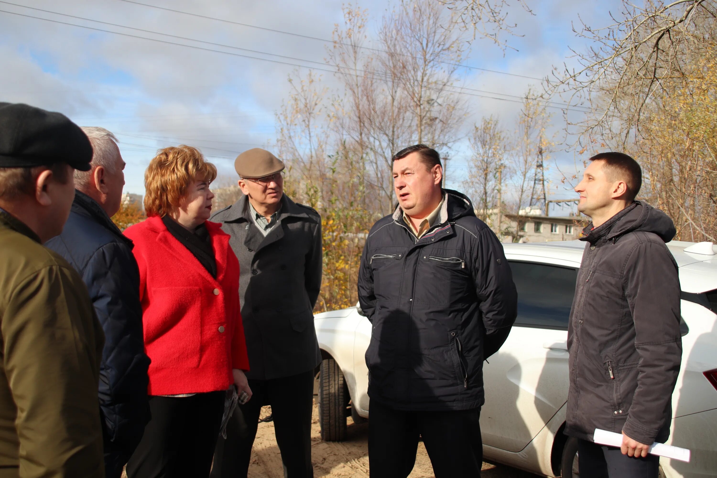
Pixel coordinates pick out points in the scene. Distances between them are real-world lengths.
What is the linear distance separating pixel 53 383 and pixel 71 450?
15 cm

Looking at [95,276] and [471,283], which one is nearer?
[95,276]

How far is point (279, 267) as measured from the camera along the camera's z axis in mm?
3018

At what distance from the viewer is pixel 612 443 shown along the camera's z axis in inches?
86.0

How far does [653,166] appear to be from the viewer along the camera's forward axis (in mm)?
8336

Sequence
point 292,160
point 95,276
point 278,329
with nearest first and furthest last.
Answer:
point 95,276 < point 278,329 < point 292,160

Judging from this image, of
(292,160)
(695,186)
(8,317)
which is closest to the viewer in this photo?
(8,317)

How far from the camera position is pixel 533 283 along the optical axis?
3.56m

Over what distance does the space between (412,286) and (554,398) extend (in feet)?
4.28

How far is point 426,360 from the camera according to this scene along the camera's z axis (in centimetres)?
245

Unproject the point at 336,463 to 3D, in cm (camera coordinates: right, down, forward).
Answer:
(-17, 177, 400)

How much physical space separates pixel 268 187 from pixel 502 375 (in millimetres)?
1923

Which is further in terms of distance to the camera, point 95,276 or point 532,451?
point 532,451

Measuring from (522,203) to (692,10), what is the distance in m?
14.8

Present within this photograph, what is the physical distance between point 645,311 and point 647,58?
4642 millimetres

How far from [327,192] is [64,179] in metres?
8.65

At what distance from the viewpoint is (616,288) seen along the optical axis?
227cm

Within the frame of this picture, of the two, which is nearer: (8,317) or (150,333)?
(8,317)

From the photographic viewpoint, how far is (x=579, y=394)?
2408 mm

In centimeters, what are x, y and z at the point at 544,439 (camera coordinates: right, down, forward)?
(115, 124, 315)

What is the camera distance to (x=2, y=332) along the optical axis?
1.02m

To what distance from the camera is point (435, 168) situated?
274cm

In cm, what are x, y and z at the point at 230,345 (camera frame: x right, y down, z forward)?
(-63, 53, 252)
